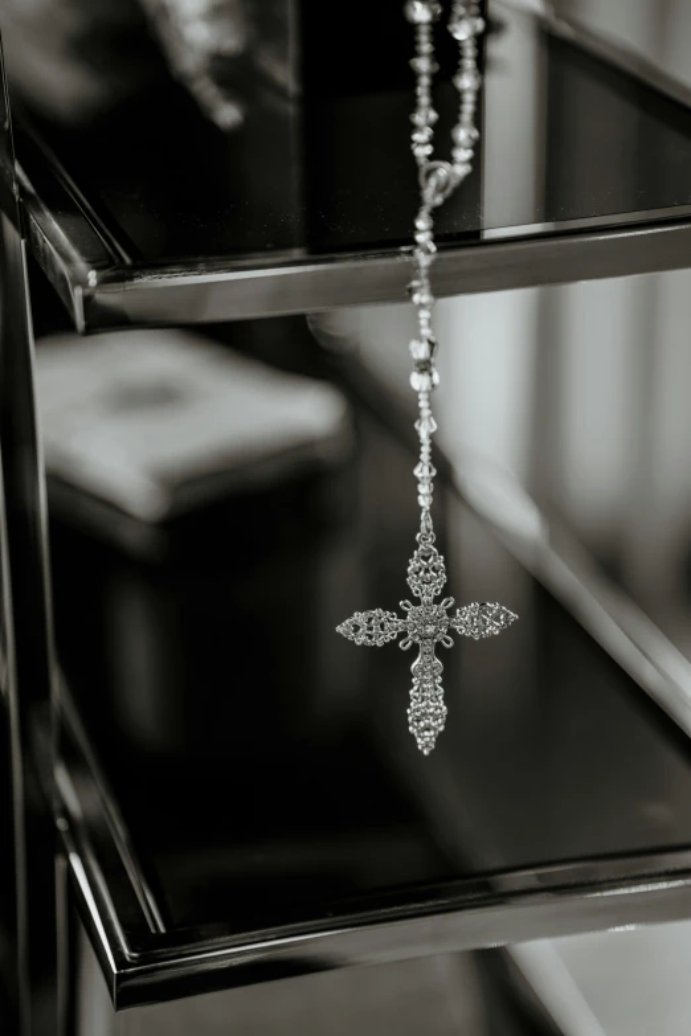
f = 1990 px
How broad is the silver cross pendant, in centimetres? Tell me briefly. Around 4.3 cm across.
